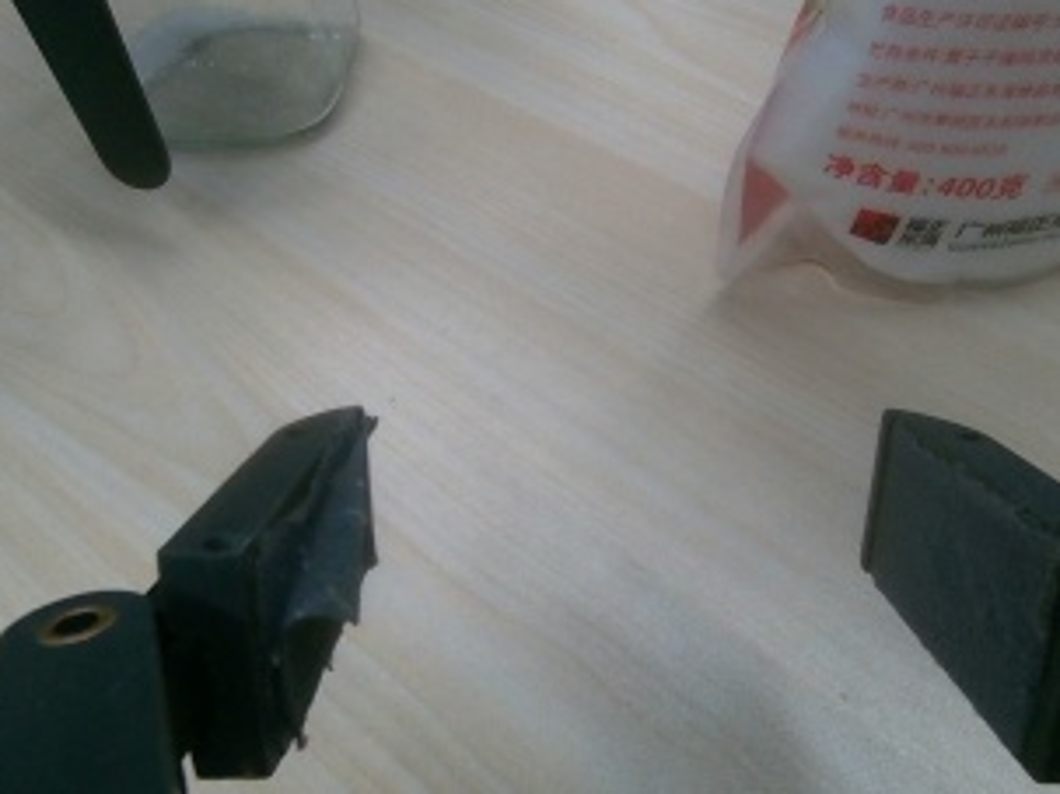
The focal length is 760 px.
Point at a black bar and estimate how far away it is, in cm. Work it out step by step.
Pixel: (89, 78)
Edge pixels: (67, 93), (128, 59)
Size in the image = sqrt((128 - 67)^2 + (93 - 59)^2) = 70 px
Actual size: about 1.5 cm
Distance = focal length * actual size / size in the image = 760 * 1.5 / 70 = 16.3 cm
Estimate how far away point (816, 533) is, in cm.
14.8
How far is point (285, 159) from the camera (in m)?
0.215
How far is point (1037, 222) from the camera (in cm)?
15.5
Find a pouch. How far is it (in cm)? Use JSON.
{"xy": [1012, 124], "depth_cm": 13.5}
